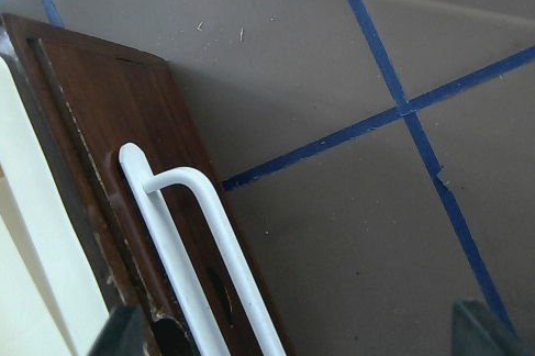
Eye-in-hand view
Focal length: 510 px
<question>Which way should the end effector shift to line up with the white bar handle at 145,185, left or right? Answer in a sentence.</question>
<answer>To center on the white bar handle at 145,185, the arm must translate left.</answer>
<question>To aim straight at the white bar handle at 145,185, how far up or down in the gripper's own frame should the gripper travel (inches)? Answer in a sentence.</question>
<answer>Measured in the wrist cam image, the white bar handle at 145,185's vertical distance from the end effector's aim line is 0.8 in up.</answer>
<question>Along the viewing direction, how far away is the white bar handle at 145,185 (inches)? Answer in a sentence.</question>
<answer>From where the picture was taken, the white bar handle at 145,185 is about 10.0 in away.</answer>
